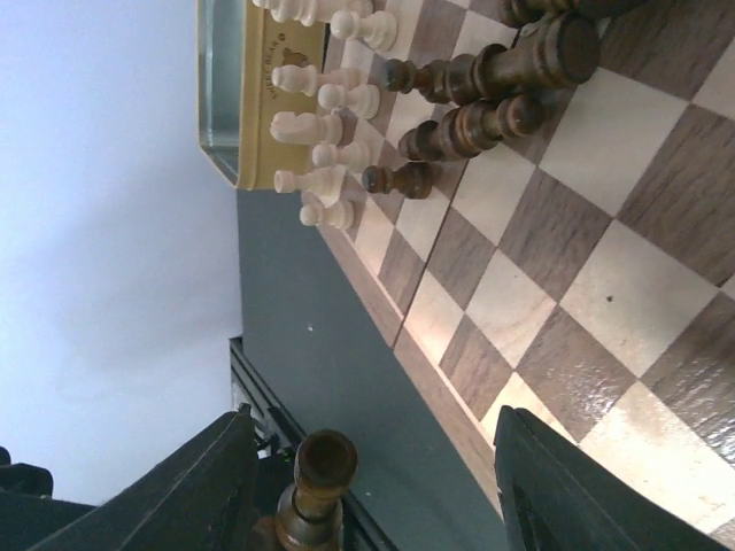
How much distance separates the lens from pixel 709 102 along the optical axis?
9.7 centimetres

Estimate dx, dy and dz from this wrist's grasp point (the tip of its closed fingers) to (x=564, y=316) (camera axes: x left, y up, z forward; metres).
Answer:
(-0.058, 0.021, 0.039)

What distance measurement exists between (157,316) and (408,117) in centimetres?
55.7

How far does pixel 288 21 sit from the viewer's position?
29.8 cm

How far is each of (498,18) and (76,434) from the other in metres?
0.719

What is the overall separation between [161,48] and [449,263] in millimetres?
576

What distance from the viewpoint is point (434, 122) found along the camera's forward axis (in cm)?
16.8

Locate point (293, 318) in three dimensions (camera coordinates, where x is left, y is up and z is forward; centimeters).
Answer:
(6.5, -3.9, 42.5)

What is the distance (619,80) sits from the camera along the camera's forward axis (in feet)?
0.371

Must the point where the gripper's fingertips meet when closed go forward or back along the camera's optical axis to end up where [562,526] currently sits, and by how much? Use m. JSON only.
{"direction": "back", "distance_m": 0.032}

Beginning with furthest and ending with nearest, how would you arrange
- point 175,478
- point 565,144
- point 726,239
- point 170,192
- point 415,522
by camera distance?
1. point 170,192
2. point 415,522
3. point 565,144
4. point 726,239
5. point 175,478

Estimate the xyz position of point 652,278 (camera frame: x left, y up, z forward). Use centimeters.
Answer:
(-7.2, 0.0, 11.1)

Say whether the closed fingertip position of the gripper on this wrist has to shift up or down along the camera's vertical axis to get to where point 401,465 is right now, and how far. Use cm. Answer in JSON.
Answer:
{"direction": "down", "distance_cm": 8.2}

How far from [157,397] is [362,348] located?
487mm

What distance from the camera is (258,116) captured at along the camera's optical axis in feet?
1.035

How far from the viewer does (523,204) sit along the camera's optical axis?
14.4cm

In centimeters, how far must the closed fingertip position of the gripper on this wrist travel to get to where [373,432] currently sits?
21.7

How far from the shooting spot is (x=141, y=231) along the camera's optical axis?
1.993 feet

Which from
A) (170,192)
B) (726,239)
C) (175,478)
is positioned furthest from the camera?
(170,192)

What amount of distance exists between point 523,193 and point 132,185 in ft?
1.906

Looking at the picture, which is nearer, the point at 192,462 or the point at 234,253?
the point at 192,462

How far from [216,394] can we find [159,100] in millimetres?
434

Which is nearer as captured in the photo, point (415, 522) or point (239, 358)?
point (415, 522)

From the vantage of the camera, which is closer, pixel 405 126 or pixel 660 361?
pixel 660 361

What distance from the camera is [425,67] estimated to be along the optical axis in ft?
0.528

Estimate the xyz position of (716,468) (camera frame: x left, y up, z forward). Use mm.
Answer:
(-81, -44, 103)

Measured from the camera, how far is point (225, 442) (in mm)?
76
